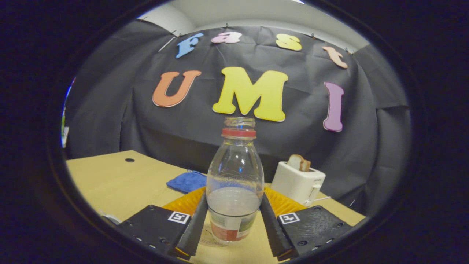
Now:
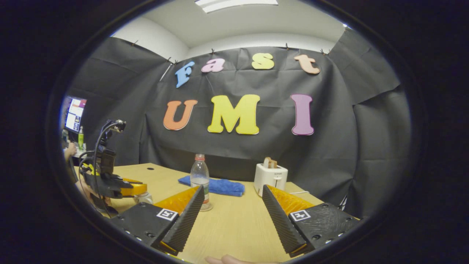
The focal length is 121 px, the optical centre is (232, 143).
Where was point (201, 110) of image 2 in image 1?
[206, 83]
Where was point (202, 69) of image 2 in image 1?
[212, 39]
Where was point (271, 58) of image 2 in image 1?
[298, 41]
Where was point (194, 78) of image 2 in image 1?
[200, 48]
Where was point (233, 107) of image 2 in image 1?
[253, 82]
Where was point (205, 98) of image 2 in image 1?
[212, 69]
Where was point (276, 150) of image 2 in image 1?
[303, 146]
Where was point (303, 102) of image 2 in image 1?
[336, 93]
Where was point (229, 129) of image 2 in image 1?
[244, 111]
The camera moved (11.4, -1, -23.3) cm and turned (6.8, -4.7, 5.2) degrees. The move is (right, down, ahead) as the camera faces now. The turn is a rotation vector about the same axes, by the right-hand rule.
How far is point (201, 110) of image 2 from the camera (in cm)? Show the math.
Same point in image 1: (206, 83)
Lens distortion: too large to triangulate
Estimated depth ≈ 88.0 cm
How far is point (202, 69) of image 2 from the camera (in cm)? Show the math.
Same point in image 1: (212, 39)
Lens distortion: too large to triangulate
Estimated depth ≈ 95.7 cm
